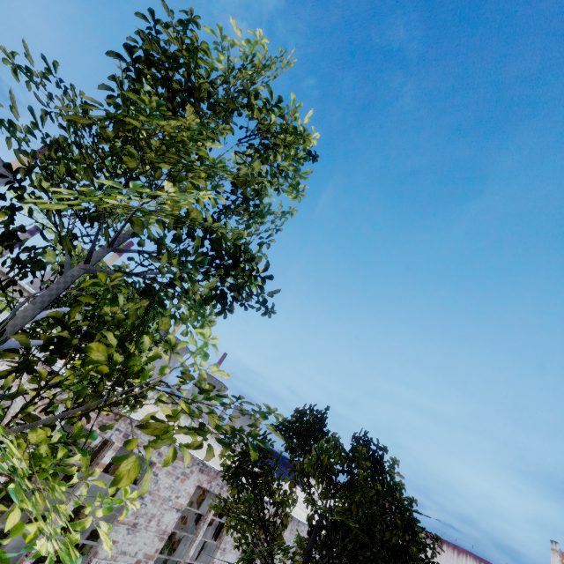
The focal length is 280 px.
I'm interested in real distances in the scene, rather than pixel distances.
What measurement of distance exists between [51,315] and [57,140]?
2.62 meters

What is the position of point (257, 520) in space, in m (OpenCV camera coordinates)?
(-0.66, 6.53, 7.72)

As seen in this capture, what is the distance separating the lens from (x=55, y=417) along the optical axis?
2.30m

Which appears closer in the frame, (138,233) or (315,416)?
(138,233)

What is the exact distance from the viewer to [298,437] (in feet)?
30.3

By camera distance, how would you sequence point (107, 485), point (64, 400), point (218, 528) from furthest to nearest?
point (218, 528)
point (107, 485)
point (64, 400)

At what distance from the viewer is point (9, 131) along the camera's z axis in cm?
268

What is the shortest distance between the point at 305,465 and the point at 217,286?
215 inches

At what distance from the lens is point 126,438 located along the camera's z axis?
8.66 meters

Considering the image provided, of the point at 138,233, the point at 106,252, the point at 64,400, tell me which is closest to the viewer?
the point at 64,400

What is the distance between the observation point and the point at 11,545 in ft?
31.3

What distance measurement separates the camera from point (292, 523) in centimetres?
1784

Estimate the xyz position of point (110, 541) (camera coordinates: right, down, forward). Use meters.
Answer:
(-1.42, 2.14, 2.33)

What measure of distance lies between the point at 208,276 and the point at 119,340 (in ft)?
6.37

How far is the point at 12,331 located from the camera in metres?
3.33

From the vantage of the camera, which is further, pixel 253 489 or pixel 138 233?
pixel 253 489

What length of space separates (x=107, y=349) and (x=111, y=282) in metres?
0.67

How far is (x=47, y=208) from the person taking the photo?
2.96 metres

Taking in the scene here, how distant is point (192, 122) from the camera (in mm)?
2625

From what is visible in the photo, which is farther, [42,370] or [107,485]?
[107,485]

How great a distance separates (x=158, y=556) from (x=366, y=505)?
8117 millimetres

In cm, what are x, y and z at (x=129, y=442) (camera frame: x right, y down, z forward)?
(-132, 140, 245)

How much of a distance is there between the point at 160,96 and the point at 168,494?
39.9 feet
